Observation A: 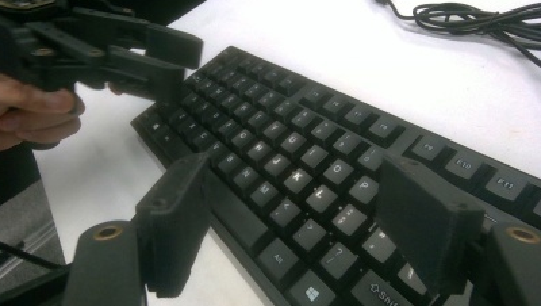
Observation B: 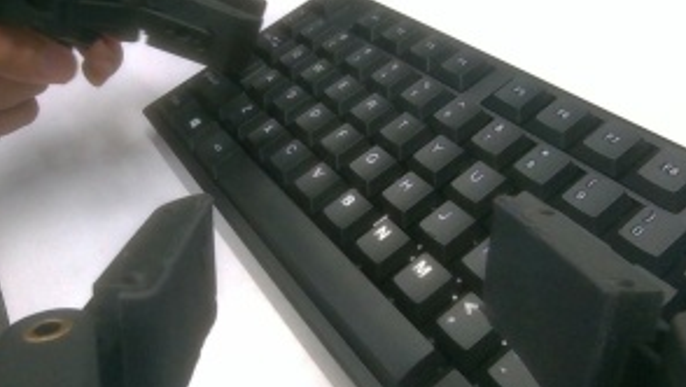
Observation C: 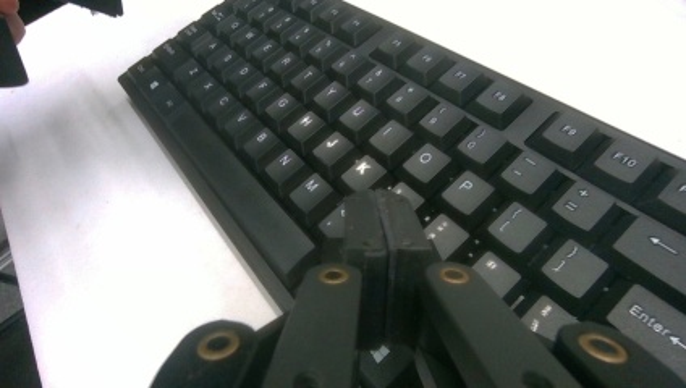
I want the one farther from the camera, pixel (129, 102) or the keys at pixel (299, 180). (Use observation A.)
pixel (129, 102)
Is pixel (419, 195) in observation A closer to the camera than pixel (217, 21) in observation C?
yes
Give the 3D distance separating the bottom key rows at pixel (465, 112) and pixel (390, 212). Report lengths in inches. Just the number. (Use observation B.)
2.0
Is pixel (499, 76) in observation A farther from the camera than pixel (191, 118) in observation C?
yes
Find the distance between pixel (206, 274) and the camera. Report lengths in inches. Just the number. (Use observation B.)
3.5
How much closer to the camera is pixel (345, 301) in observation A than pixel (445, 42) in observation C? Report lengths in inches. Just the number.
2.5
